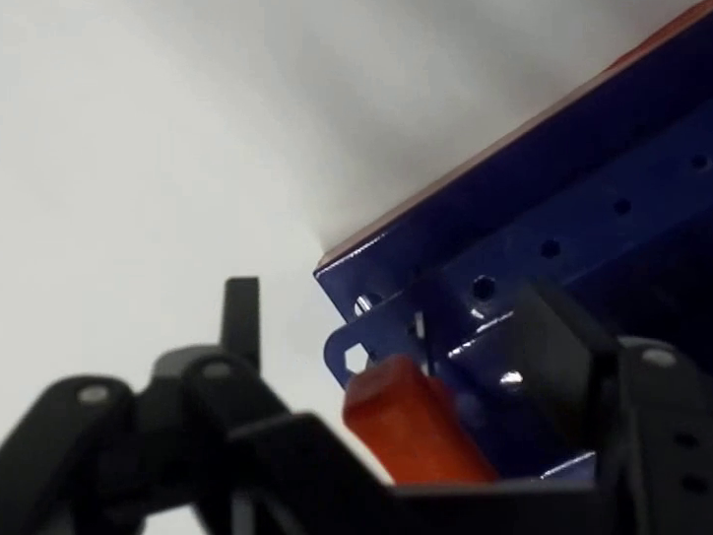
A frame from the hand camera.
Query: Which is the more faraway one, point (619, 219) or point (138, 485)?
[a] point (619, 219)
[b] point (138, 485)
Result: a
Query: Find the depth of point (247, 442).
[a] 4.6 centimetres
[b] 1.1 centimetres
[c] 9.4 centimetres
[d] 2.2 centimetres
Result: c
Query: How far off is point (497, 382) from whoever took this picture?
[a] 24.6 centimetres
[b] 13.2 centimetres
Result: a
Query: Tell me the distance from the camera to point (641, 495).
[a] 28.2 centimetres
[b] 15.6 centimetres
[c] 8.6 centimetres
Result: c
